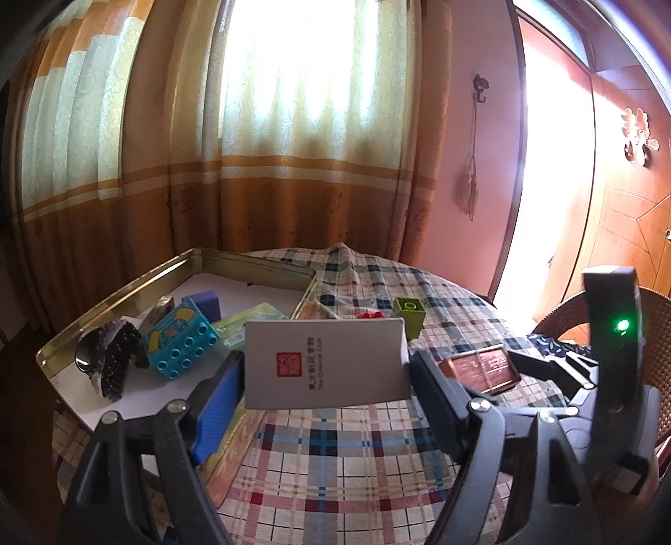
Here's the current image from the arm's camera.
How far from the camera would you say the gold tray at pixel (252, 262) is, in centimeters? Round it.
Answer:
I'd say 34 cm.
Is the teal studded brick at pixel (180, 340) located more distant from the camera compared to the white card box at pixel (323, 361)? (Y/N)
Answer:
Y
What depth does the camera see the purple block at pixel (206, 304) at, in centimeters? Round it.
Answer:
I'd estimate 24 cm.
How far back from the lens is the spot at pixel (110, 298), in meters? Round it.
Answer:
0.20 m.
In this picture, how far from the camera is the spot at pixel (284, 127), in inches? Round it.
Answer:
Maybe 23 in.
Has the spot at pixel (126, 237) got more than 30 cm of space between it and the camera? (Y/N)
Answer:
Y
